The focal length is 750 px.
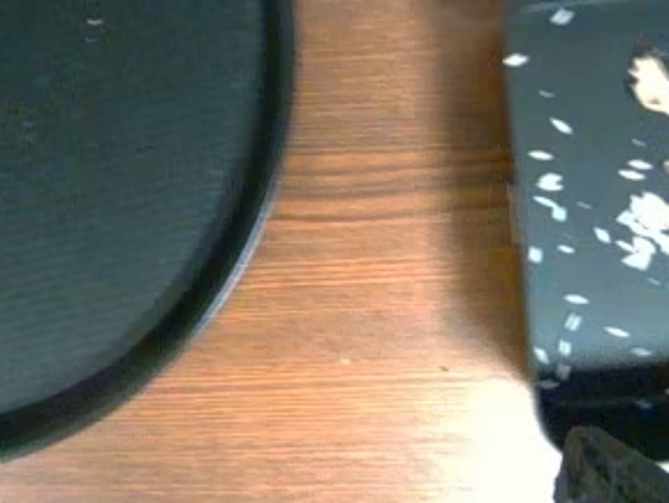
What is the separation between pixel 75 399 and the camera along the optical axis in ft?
1.065

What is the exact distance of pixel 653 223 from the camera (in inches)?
12.58

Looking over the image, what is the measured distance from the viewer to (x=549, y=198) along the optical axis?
12.54 inches

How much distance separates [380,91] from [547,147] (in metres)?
0.072

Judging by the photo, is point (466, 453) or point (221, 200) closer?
point (221, 200)

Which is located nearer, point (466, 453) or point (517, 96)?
point (517, 96)

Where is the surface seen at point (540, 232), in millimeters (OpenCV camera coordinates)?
(84, -8, 321)

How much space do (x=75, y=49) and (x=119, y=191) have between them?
64mm

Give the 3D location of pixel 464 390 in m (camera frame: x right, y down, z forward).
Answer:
(0.054, 0.059, 0.334)

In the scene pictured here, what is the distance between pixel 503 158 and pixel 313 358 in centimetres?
11.7

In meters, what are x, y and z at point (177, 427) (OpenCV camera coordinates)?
(-0.071, 0.078, 0.338)

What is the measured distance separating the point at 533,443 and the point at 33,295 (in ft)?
0.743

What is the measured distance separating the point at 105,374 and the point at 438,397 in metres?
0.145

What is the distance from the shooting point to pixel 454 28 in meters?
0.312

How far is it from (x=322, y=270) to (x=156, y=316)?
75mm

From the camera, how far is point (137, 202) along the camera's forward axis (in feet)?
1.045

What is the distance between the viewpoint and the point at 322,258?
32.6 centimetres

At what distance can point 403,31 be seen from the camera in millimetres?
312

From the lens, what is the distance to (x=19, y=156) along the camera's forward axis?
31.6 cm

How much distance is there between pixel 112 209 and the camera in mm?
319
